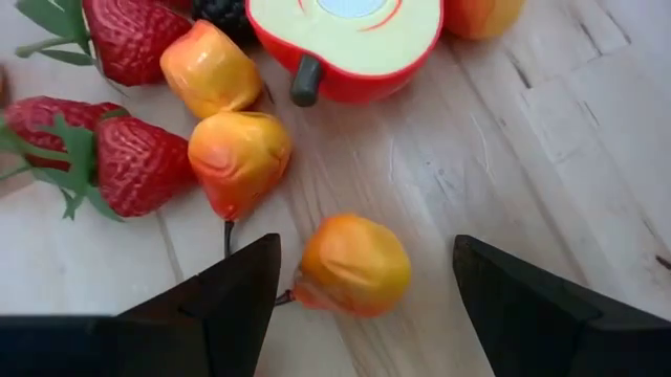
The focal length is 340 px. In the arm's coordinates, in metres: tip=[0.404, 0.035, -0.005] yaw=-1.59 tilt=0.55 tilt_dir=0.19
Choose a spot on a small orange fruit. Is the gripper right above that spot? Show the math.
Small orange fruit: pixel (351, 261)
Spot straight below the gripper: (369, 248)
Offset right in the image ≈ -0.004 m
Offset up in the image ≈ -0.004 m
Image right, in the arm's axes = (cos(yaw), sin(yaw)) = (cos(-1.59), sin(-1.59)) = (-0.019, -1.000)
Image up, in the arm's axes = (-sin(yaw), cos(yaw)) = (1.000, -0.019)
Move = offset right · image right + offset up · image up = -0.004 · (-0.019, -1.000) + (-0.004) · (1.000, -0.019) = (-0.004, 0.004) m
New position = tip + move = (0.404, 0.035) + (-0.004, 0.004) = (0.400, 0.039) m
Length of the move = √((-0.004)² + 0.004²) = 0.006 m
Lined up (within 0.02 m)? 0.006 < 0.02, so yes
